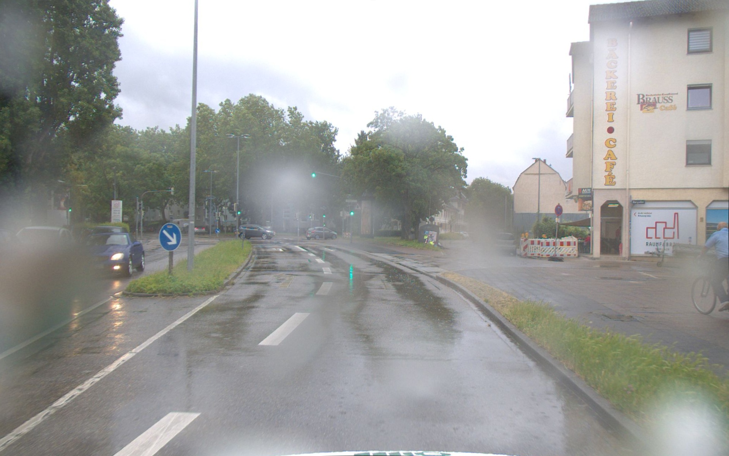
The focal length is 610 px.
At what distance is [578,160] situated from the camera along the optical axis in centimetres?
3881

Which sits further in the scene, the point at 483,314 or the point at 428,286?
the point at 428,286

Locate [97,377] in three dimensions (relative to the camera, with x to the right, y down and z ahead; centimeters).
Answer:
(-269, 144, 604)

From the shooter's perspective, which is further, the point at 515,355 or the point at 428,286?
the point at 428,286

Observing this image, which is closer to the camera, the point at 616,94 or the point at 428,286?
the point at 428,286

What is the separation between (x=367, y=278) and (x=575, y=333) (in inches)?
2283

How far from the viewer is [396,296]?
1335 cm

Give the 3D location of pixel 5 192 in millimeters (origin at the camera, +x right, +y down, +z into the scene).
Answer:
(-19463, -1621, 32707)

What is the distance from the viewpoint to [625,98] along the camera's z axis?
108ft

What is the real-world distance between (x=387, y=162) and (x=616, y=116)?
67.4ft

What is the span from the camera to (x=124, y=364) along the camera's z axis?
6.58m

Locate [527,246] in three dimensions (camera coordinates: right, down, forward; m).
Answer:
(9.39, 1.27, 36.63)

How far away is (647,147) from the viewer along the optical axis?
3261 centimetres

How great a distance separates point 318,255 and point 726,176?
830 inches

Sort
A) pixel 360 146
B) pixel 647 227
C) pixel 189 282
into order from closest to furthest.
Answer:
pixel 189 282 < pixel 647 227 < pixel 360 146

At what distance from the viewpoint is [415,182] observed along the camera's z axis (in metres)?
47.1

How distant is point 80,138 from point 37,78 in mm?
3773

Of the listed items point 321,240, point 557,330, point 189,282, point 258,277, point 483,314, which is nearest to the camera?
point 557,330

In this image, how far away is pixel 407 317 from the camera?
10.2m

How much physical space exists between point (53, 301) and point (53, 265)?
3.66ft

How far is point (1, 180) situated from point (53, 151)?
386cm

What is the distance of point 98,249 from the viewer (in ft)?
60.0

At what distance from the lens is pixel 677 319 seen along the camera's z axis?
10.6 m
